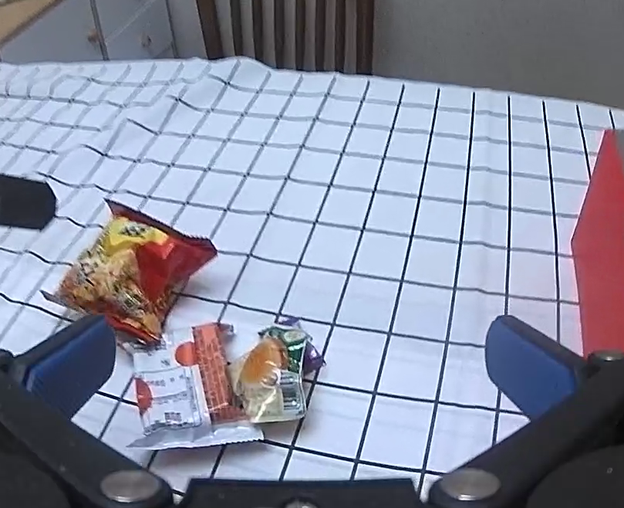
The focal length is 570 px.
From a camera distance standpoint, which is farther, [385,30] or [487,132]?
[385,30]

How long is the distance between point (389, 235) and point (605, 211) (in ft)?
0.549

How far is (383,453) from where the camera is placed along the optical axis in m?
0.318

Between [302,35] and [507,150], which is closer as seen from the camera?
[507,150]

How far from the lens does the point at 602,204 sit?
34.3 cm

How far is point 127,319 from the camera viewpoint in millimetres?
351

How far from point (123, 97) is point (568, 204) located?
1.591 ft

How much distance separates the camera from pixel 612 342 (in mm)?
298

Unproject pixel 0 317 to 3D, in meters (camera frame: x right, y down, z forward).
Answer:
(-0.239, 0.055, 0.397)

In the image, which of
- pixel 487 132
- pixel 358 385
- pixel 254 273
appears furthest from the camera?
pixel 487 132

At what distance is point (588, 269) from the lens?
1.201ft

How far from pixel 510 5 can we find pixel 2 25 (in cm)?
101.5

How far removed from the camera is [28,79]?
67.2cm

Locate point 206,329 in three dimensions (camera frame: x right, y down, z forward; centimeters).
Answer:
(-6.6, 4.8, 35.6)

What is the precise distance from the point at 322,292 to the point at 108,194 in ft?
0.740

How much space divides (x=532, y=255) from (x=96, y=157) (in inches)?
16.14

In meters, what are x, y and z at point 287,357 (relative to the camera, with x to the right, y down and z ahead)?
(-0.014, 0.060, 0.331)

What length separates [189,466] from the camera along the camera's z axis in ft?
1.039

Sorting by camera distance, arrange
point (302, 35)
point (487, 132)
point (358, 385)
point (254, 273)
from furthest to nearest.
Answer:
point (302, 35) → point (487, 132) → point (254, 273) → point (358, 385)

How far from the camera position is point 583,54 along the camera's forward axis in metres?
1.157

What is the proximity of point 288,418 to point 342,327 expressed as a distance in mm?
90

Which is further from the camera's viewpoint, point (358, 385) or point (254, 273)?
point (254, 273)

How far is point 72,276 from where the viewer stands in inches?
14.28
